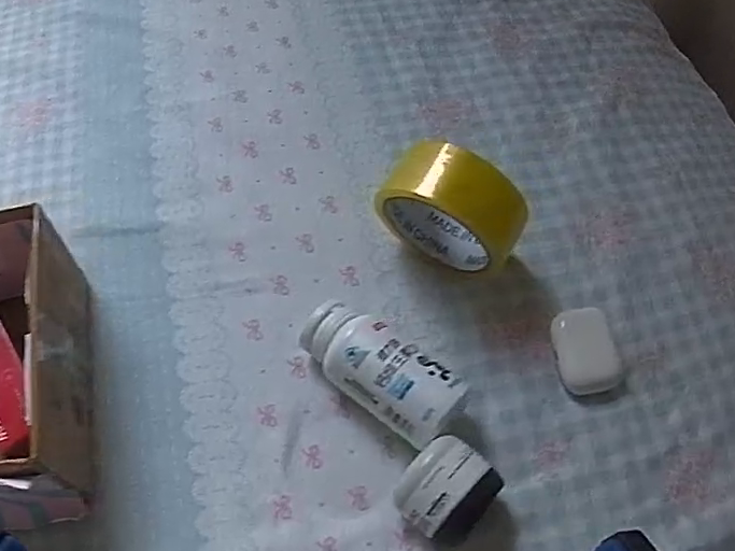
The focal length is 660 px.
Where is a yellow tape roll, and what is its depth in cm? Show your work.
Location: (452, 207)
Endpoints: (393, 167), (514, 248)
Span in pixels = √((514 − 393)² + (248 − 167)²) = 146 px
Actual span ≈ 9.1 cm
Distance = focal length × actual span ÷ span in pixels = 660 × 9.1 ÷ 146 = 41.1 cm
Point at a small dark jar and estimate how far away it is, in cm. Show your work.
Location: (449, 489)
Endpoints: (414, 531), (476, 451)
Span in pixels = √((476 − 414)² + (531 − 451)²) = 101 px
Actual span ≈ 5.7 cm
Distance = focal length × actual span ÷ span in pixels = 660 × 5.7 ÷ 101 = 37.2 cm
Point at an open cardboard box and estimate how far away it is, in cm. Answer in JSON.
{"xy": [65, 357], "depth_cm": 39.0}
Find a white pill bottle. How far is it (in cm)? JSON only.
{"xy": [384, 373], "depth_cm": 38.6}
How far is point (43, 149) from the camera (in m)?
0.522
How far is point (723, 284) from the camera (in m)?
0.432
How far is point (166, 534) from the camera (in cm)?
40.0
